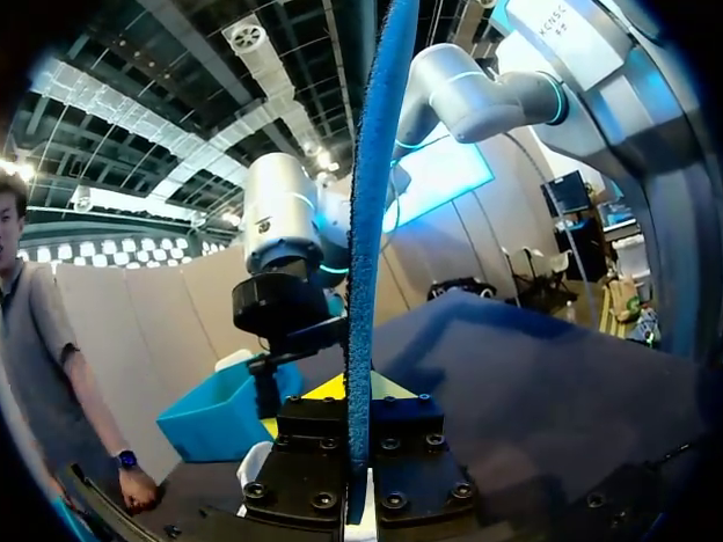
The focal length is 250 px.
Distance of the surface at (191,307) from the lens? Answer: Estimated at 2.03 m.
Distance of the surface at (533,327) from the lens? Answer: Estimated at 0.41 m.
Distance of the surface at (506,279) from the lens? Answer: Estimated at 2.00 m.
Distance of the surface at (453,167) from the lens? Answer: Estimated at 1.58 m.
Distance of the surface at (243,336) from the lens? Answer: Estimated at 2.33 m.
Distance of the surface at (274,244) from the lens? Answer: Estimated at 0.25 m.
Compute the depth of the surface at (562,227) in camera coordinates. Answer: Close to 1.78 m.
